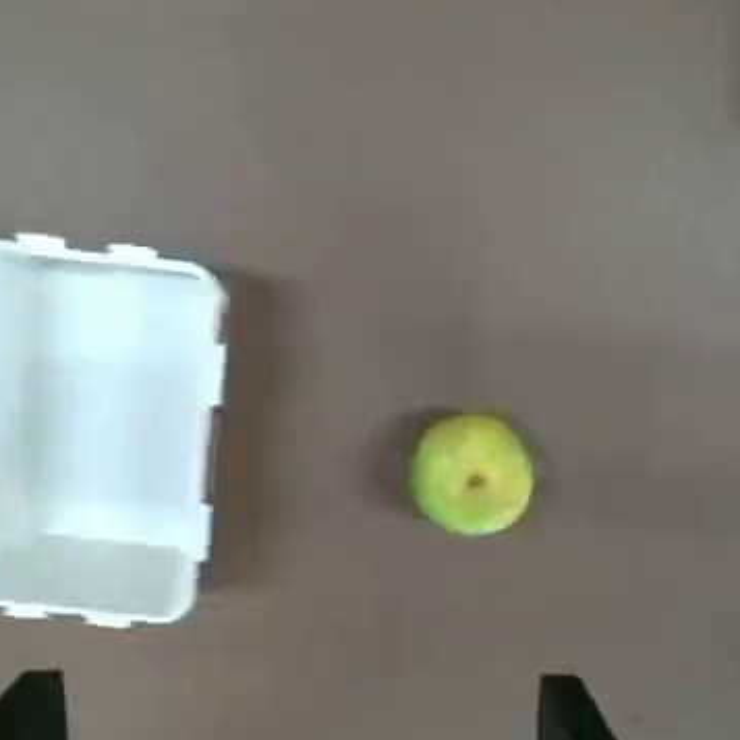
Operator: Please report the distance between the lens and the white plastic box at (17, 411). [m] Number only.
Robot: 0.539
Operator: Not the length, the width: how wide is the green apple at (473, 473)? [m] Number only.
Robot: 0.079
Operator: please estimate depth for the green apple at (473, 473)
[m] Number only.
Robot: 0.514
